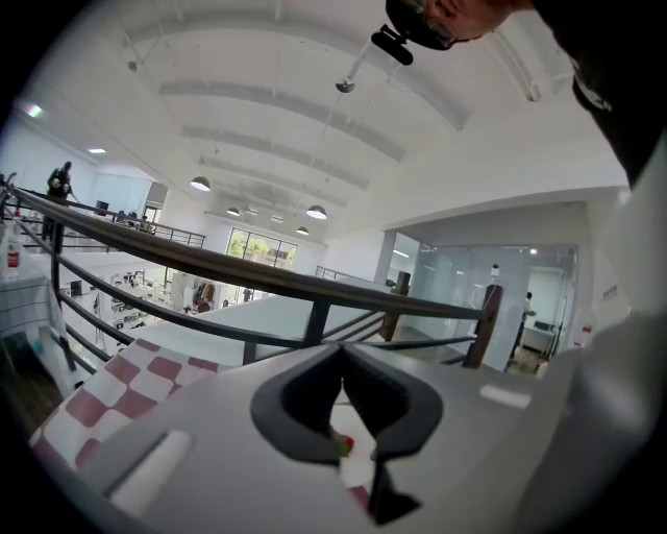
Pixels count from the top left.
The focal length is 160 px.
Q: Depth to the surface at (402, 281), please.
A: I'd estimate 2.39 metres.
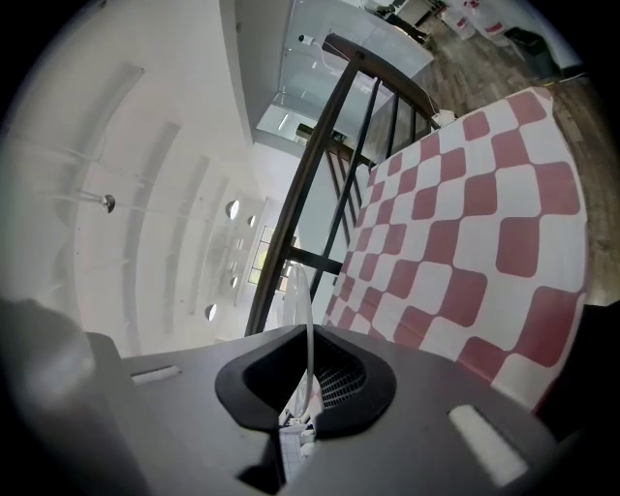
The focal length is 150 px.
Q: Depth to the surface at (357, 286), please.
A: I'd estimate 0.43 metres.
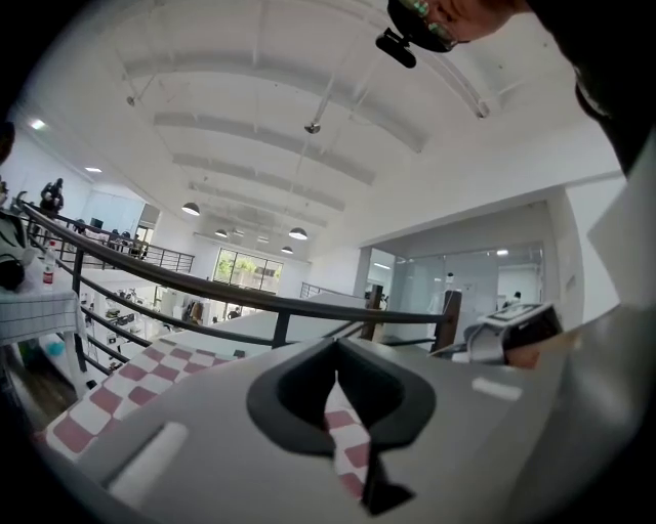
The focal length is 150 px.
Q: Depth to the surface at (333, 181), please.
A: I'd estimate 3.58 metres.
